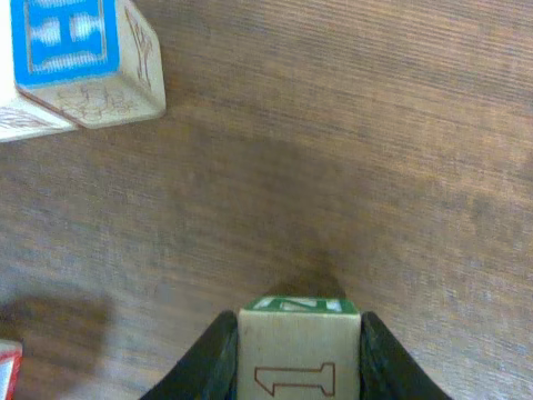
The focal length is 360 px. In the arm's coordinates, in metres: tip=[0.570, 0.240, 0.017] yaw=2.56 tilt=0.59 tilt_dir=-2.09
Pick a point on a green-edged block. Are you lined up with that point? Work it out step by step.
Green-edged block: at (298, 370)
Where the gripper would land: (295, 331)
Offset right in the picture ≈ 0.001 m
Offset up in the picture ≈ -0.007 m
Picture right, in the arm's axes = (cos(yaw), sin(yaw)) = (cos(2.56), sin(2.56)) = (-0.836, 0.549)
Picture up, in the arm's axes = (-sin(yaw), cos(yaw)) = (-0.549, -0.836)
Move = offset right · picture right + offset up · picture up = 0.001 · (-0.836, 0.549) + (-0.007) · (-0.549, -0.836) = (0.003, 0.006) m
Goal = tip + move = (0.570, 0.240) + (0.003, 0.006) = (0.573, 0.246) m
Distance to move = √(0.003² + 0.006²) = 0.007 m
Lined up (within 0.02 m)? 0.007 < 0.02, so yes
